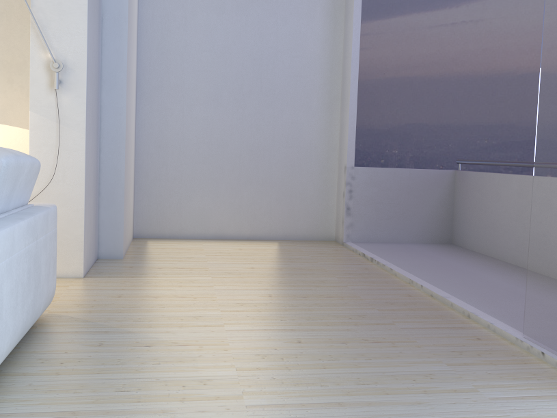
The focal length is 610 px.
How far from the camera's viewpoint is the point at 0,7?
175 inches

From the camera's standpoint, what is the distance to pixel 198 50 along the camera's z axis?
5.87 metres

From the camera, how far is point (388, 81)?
9.37 meters

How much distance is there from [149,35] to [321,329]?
3.83 m

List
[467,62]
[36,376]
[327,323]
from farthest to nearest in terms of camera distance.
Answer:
[467,62] > [327,323] > [36,376]

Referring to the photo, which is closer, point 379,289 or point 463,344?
point 463,344

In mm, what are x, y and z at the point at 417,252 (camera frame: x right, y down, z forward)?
(1244, 391, 5440)

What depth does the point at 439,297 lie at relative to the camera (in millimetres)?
3765

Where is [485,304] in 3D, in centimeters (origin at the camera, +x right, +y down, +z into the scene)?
(122, 56, 358)

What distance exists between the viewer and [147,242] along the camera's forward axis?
18.7 ft

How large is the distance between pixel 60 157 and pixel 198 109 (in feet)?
7.12

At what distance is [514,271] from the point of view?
4.66 m

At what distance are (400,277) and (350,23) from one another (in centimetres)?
272

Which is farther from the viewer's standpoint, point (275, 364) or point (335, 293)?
point (335, 293)

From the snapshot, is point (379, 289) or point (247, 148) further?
point (247, 148)

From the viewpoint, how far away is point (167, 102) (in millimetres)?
5867

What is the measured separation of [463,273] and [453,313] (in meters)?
1.10

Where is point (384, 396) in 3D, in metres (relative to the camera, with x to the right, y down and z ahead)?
(0.39, 0.68, 2.23)

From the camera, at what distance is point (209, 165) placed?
19.7 ft

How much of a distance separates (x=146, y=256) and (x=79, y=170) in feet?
3.84

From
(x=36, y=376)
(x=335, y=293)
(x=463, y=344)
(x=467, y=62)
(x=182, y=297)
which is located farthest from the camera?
(x=467, y=62)

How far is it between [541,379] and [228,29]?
4.49 meters

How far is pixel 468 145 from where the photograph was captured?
28.1ft
